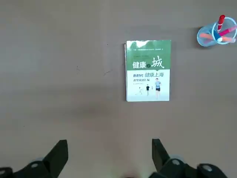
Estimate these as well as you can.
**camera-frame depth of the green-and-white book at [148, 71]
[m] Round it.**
approximately 0.57 m

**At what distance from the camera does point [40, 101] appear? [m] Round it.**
approximately 0.63 m

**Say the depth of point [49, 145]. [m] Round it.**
approximately 0.66 m

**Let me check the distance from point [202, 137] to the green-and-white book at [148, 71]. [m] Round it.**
approximately 0.42 m

